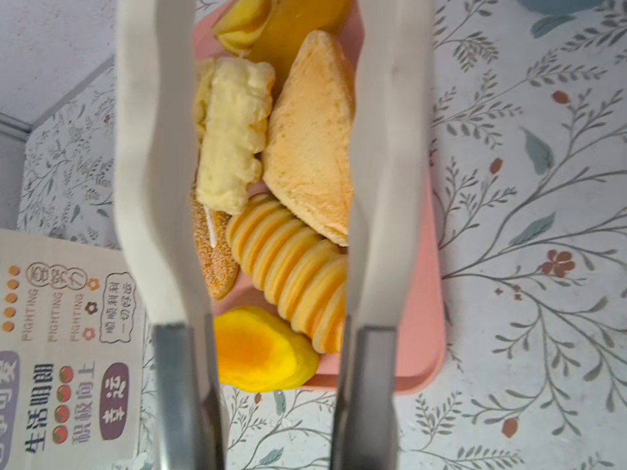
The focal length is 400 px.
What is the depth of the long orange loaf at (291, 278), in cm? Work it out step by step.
Physical size ≈ 6.4 cm
Opposite edges: (269, 301), (328, 240)
Size in the image = √((328 − 269)² + (301 − 240)²) = 85 px
Depth = focal length × physical size / size in the image = 400 × 6.4 / 85 = 30.1 cm
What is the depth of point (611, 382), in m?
0.209
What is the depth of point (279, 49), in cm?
32.2
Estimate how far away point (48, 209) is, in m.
0.669
